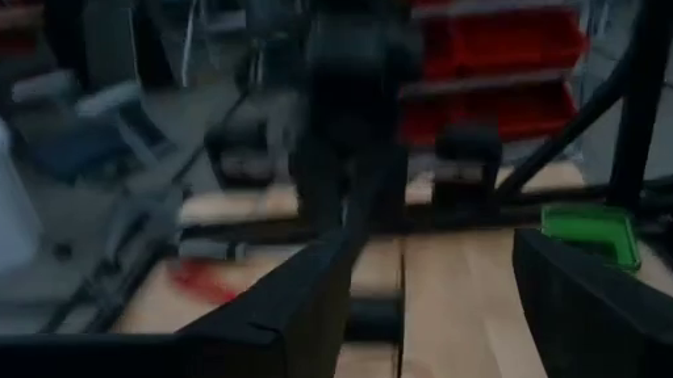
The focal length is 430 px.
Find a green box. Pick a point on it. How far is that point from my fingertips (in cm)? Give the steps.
Where the fingertips would meet: at (435, 248), depth ≈ 11.0 cm
Green box: at (590, 230), depth ≈ 58.7 cm
Ahead = object depth - fingertip depth = 58.7 - 11.0 = 47.7 cm
Right of the fingertips ≈ 26.0 cm
Down from the fingertips ≈ 5.8 cm
Total distance = √(ahead² + right² + down²) = √(47.7² + 26.0² + 5.8²) = 54.6 cm
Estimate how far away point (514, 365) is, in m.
0.443
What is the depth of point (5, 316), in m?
1.721
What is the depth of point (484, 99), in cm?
211.2
